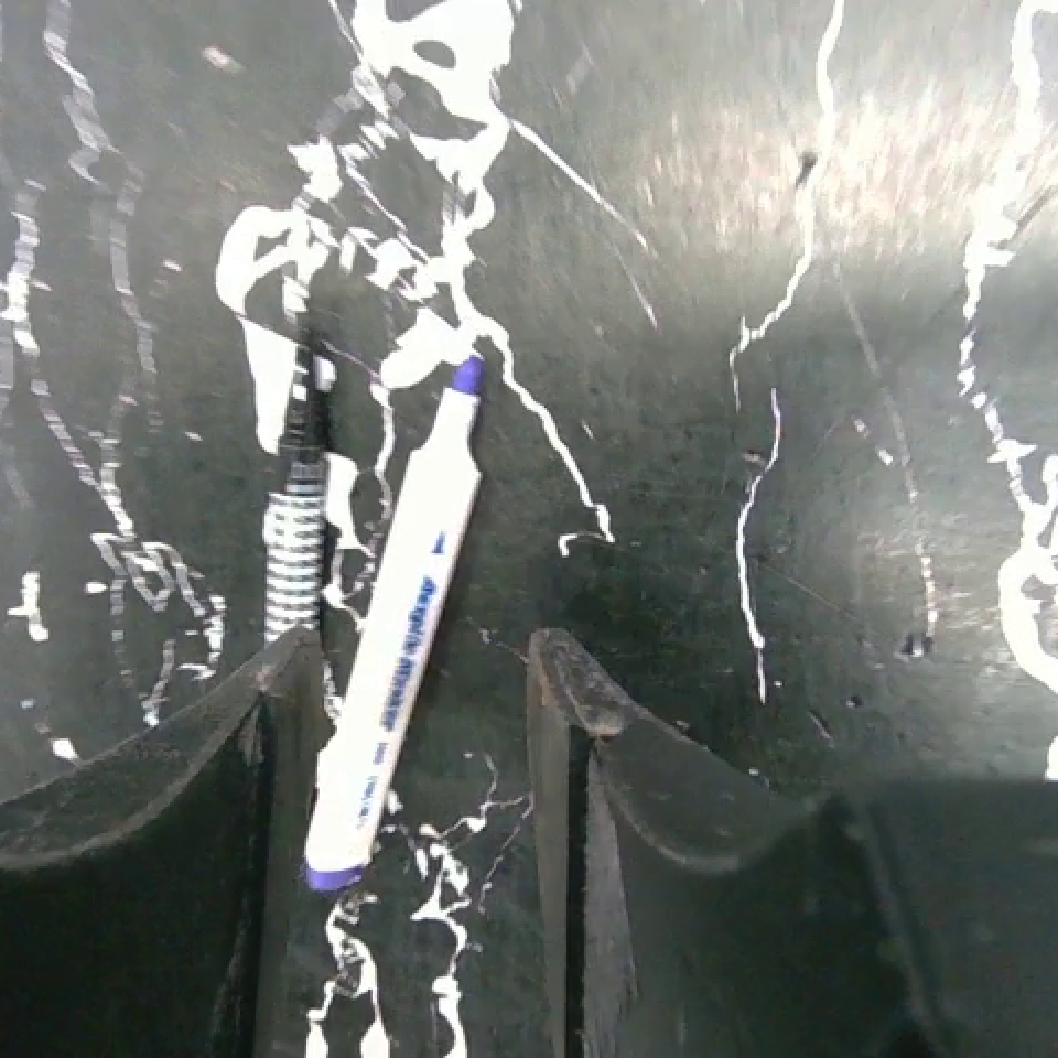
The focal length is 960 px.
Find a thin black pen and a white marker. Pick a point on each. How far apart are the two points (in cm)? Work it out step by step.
Thin black pen: pixel (294, 541), depth ≈ 18.2 cm
White marker: pixel (402, 620), depth ≈ 17.6 cm
Difference across the image ≈ 2.5 cm
Depth difference = 18.2 - 17.6 = 0.6 cm
Distance = √(difference across the image² + depth difference²) = √(2.5² + 0.6²) = 2.6 cm
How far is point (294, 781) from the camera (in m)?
0.126
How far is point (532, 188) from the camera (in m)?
0.162
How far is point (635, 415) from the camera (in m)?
0.164
